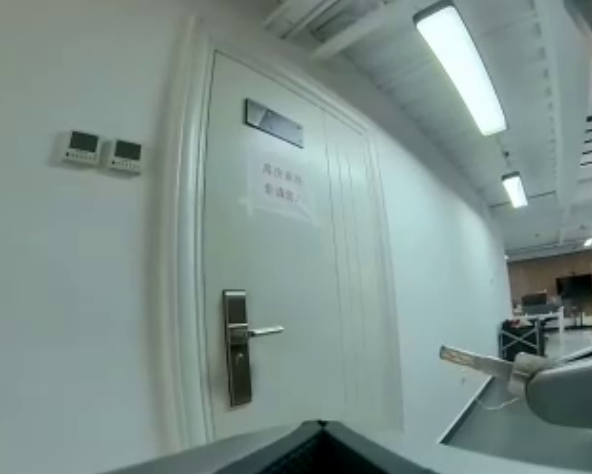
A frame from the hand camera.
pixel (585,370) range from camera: 7.4 cm
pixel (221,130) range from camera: 90.4 cm
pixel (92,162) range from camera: 61.6 cm
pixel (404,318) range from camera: 142.4 cm
